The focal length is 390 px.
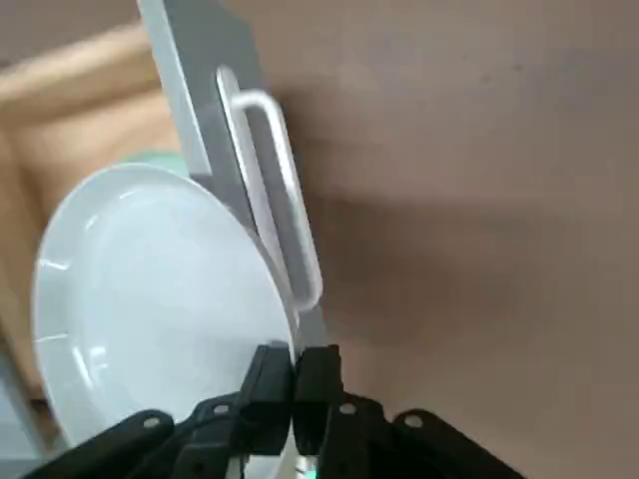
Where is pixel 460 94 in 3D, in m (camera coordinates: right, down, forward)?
(0.166, -0.180, 0.462)

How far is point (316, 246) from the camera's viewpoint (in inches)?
22.14

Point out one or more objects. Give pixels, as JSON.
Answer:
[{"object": "pale white plate", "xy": [161, 300]}]

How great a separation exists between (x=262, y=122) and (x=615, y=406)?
596 millimetres

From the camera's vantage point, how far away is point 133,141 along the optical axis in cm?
38.6

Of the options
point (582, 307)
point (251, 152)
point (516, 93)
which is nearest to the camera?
point (251, 152)

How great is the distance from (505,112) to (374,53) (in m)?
0.173

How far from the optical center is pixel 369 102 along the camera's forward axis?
1.605 feet

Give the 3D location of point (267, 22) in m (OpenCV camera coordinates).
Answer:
(-0.071, -0.284, 0.491)

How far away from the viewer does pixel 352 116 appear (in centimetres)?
49.9

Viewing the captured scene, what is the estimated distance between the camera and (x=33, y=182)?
1.305ft

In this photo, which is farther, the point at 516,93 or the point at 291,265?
the point at 516,93

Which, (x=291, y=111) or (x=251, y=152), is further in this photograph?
(x=291, y=111)

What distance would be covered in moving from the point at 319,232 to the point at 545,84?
32.9 cm

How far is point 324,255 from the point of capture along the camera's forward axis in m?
0.564

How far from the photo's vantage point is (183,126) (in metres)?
0.238

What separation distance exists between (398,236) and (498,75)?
0.227 meters

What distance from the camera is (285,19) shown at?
485 mm
